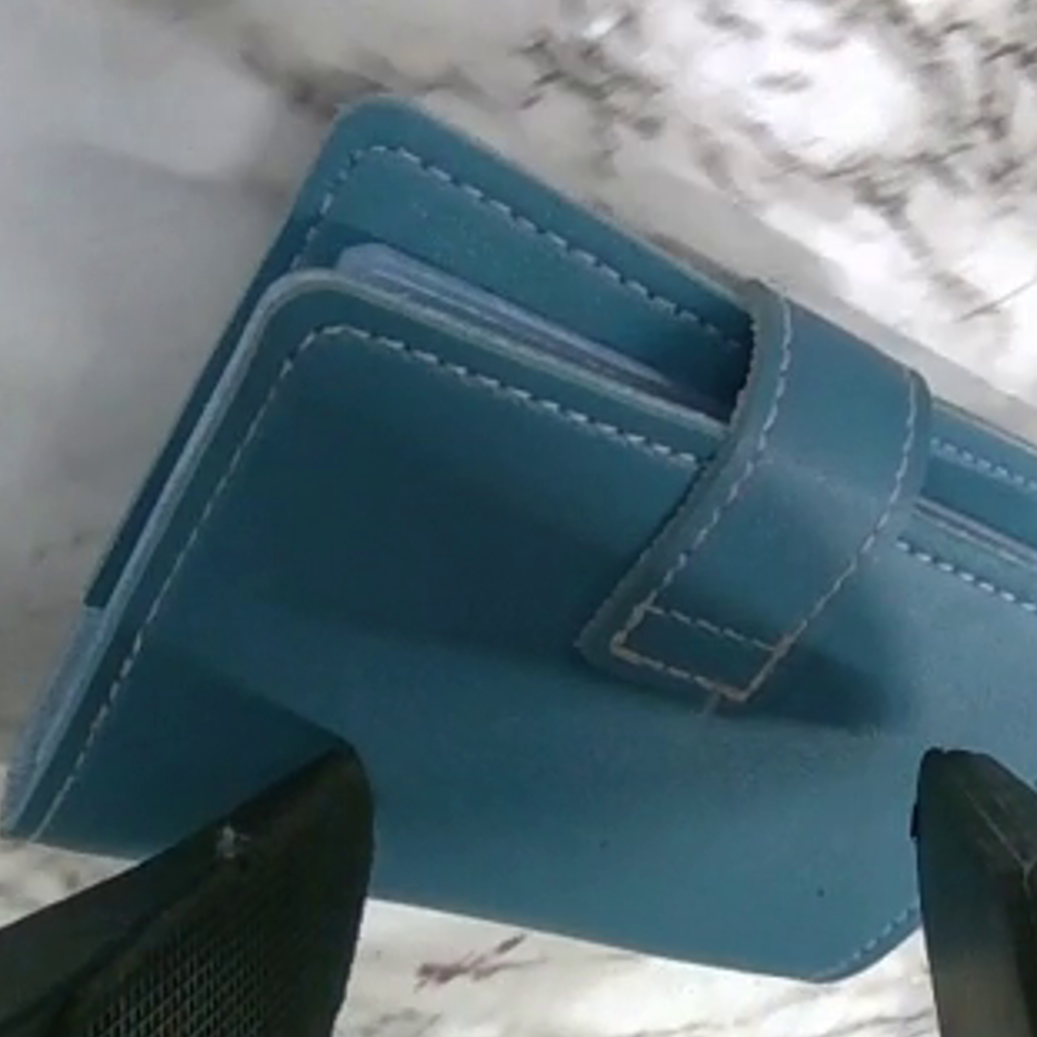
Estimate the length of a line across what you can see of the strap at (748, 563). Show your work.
True size ≈ 3.8 cm
Opposite edges: (688, 691), (856, 339)
Apparent size = sqrt((856 - 688)^2 + (691 - 339)^2) = 390 px
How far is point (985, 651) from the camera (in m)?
0.153
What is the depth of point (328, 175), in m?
0.119
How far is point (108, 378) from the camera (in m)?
0.132
